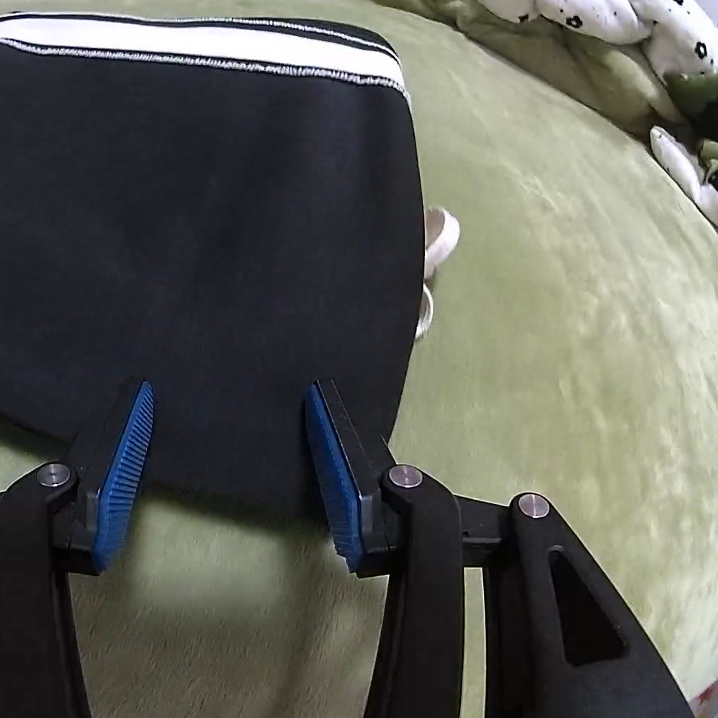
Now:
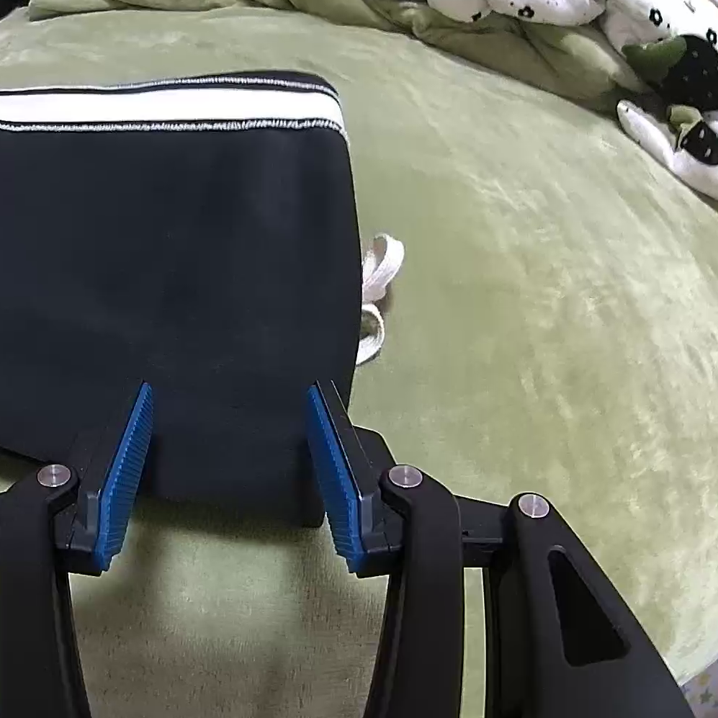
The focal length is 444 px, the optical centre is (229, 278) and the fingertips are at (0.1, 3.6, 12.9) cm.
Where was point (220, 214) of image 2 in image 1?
[271, 159]
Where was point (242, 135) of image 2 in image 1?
[297, 81]
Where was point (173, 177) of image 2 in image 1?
[219, 114]
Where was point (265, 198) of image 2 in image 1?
[319, 152]
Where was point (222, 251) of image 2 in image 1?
[271, 199]
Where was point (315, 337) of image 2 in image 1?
[371, 309]
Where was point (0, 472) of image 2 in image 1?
out of view
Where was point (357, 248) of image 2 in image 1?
[421, 217]
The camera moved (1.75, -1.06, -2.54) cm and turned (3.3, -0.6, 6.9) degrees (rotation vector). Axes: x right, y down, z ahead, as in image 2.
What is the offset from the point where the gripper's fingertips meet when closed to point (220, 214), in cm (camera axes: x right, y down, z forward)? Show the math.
Match in image 1: (271, 159)
Lens distortion: small
With the camera's turn undone = (271, 159) rotated by (-3.3, 0.6, -6.9) degrees = (262, 181)
Disparity in x = 262 - 220 = 42 px
Pixels from centre = 262 - 229 = 33 px
Depth = (focal length × move right - pixels from centre × move ahead) / disparity = (444 × 1.75 - 33 × (-2.54)) / 42 = (777 - (-83.82)) / 42 = 860.82 / 42 = 20.5 cm
Right of the camera = (x - centre x) × depth / focal length = (220 - 229) × 20.5 / 444 = -0.4 cm
Down from the camera = (y - centre y) × depth / focal length = (214 - 278) × 20.5 / 444 = -3.0 cm
Offset = (right, down, depth) - fingertips = (-0.4, -3.0, 20.5) - (0.1, 3.6, 12.9) = (-0.5, -6.6, 7.6) cm
Is that point where the fingertips would close? no
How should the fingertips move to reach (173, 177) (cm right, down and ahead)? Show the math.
Match in image 1: (219, 114)
Lens distortion: small
With the camera's turn undone = (219, 114) rotated by (-3.3, 0.6, -6.9) degrees = (206, 145)
Disparity in x = 206 - 173 = 33 px
Pixels from centre = 206 - 229 = -23 px
Depth = (focal length × move right - pixels from centre × move ahead) / disparity = (444 × 1.75 - (-23) × (-2.54)) / 33 = (777 - 58.42) / 33 = 718.58 / 33 = 21.8 cm
Right of the camera = (x - centre x) × depth / focal length = (173 - 229) × 21.8 / 444 = -2.7 cm
Down from the camera = (y - centre y) × depth / focal length = (177 - 278) × 21.8 / 444 = -5.0 cm
Offset = (right, down, depth) - fingertips = (-2.7, -5.0, 21.8) - (0.1, 3.6, 12.9) = (-2.8, -8.6, 8.9) cm
Is that point where the fingertips would close? no
